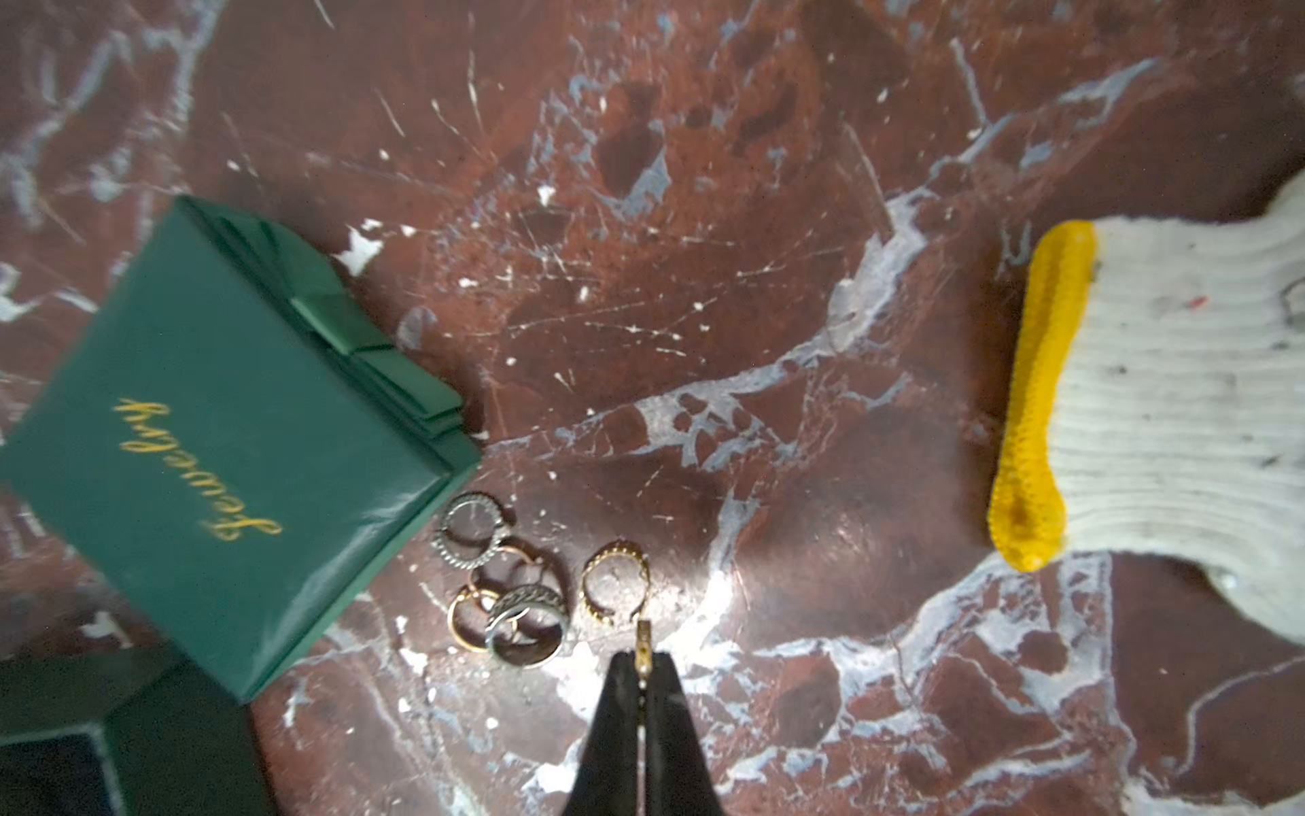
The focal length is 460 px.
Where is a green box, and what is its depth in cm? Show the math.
Location: (238, 449)
Endpoints: (105, 574), (355, 304)
Size in pixels = √((355 - 105)² + (574 - 304)²) = 368 px
Physical size ≈ 8.8 cm
Depth = focal length · physical size / size in pixels = 460 · 8.8 / 368 = 11.0 cm
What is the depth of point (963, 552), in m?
0.13
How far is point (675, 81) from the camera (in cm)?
11.2
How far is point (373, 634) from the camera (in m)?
0.14
